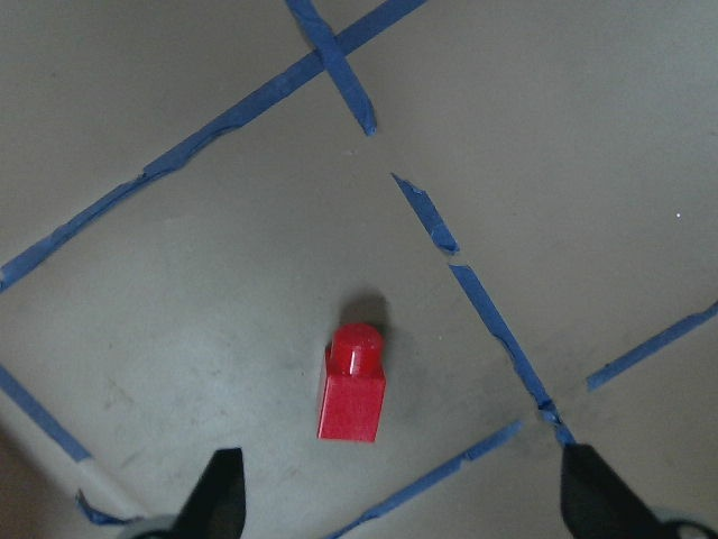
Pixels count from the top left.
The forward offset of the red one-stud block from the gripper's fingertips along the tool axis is 10 cm.
